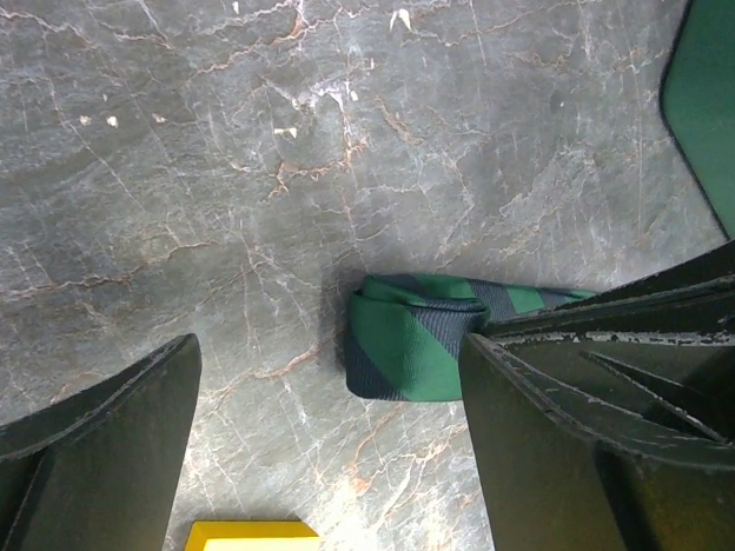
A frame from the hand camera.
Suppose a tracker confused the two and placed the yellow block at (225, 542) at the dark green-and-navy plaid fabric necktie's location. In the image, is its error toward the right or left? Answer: right
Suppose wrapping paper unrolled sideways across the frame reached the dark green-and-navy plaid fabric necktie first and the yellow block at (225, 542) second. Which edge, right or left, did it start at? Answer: right
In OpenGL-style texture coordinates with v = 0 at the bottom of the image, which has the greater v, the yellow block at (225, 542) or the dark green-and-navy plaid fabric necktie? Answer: the dark green-and-navy plaid fabric necktie
